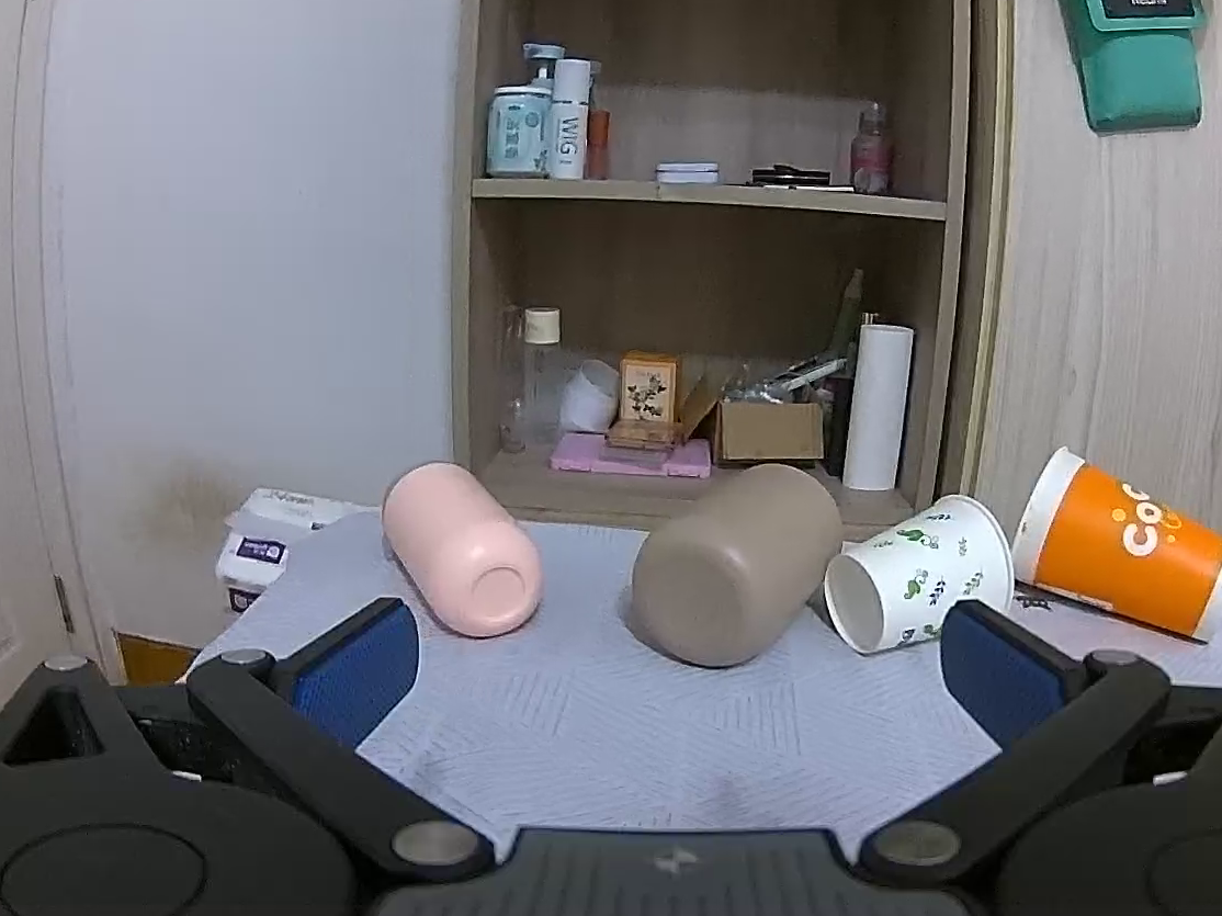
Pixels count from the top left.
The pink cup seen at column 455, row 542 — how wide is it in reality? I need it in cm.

5.7 cm

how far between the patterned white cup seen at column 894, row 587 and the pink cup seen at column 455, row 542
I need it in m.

0.208 m

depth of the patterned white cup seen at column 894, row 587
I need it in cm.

37.4 cm

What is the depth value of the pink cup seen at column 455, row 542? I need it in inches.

14.7 in

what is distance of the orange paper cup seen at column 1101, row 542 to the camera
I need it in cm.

41.5 cm

